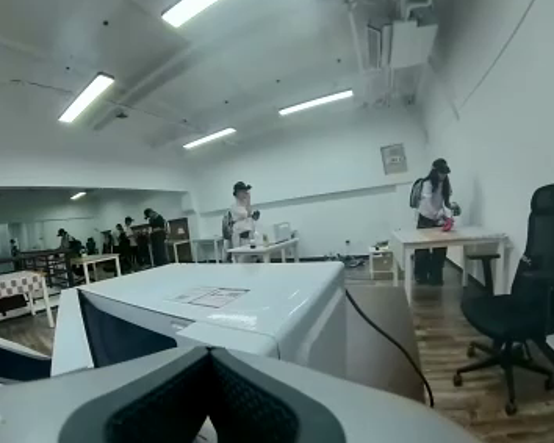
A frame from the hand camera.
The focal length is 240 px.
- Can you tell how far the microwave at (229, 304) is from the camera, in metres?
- 0.241 m
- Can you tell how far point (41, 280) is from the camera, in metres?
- 1.895 m
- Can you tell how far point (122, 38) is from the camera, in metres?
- 2.115 m
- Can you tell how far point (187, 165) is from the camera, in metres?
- 5.914 m
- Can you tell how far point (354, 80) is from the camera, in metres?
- 3.838 m
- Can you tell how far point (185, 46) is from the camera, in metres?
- 2.578 m
